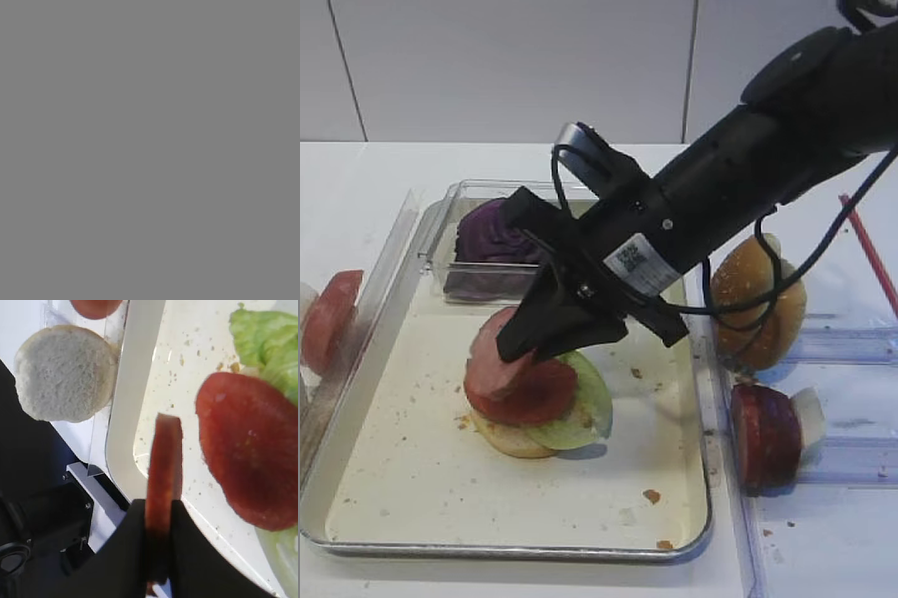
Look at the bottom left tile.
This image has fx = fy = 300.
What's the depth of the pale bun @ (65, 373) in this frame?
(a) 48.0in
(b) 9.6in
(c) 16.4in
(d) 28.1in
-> (b) 9.6in
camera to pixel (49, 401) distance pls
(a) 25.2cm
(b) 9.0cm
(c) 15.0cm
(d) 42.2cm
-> (a) 25.2cm
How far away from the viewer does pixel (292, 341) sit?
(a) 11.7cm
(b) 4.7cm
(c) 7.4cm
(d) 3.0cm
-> (a) 11.7cm
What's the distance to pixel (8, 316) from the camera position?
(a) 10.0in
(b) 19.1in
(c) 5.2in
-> (b) 19.1in
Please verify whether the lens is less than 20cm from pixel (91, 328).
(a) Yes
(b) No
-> (b) No
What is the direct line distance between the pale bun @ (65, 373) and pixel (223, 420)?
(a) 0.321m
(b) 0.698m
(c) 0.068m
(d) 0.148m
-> (d) 0.148m
